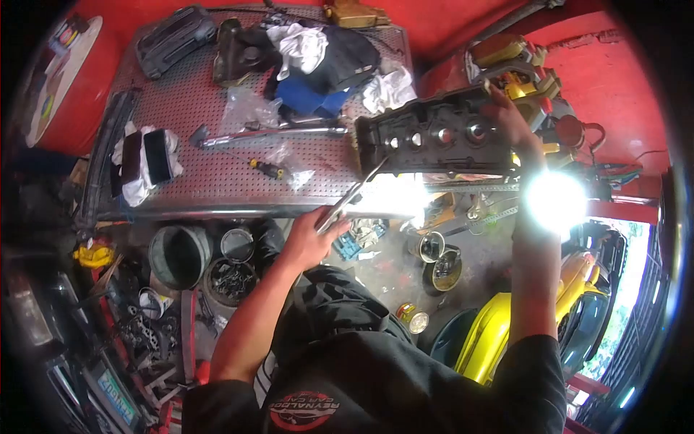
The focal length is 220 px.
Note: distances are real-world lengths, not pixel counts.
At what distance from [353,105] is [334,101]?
3.83 inches

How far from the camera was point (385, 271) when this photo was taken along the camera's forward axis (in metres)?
1.44

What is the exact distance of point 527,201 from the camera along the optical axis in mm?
257

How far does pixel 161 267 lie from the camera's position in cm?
82.0

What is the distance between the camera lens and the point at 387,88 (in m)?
0.61

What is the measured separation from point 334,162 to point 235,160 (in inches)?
11.62

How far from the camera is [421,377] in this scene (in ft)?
0.71

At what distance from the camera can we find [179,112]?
50.4cm

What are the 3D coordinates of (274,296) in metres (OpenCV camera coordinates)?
(-0.095, 0.110, 0.317)

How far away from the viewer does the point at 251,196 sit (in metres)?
0.59

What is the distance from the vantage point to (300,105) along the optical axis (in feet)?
1.93

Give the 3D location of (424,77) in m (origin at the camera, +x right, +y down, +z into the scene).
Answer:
(0.378, -0.633, 0.753)

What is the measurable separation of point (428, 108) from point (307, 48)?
1.091 ft

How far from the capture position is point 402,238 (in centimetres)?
142.4

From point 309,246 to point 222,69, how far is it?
615 millimetres

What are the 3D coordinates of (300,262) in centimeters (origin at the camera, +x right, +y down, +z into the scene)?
(-5.5, 5.8, 33.2)
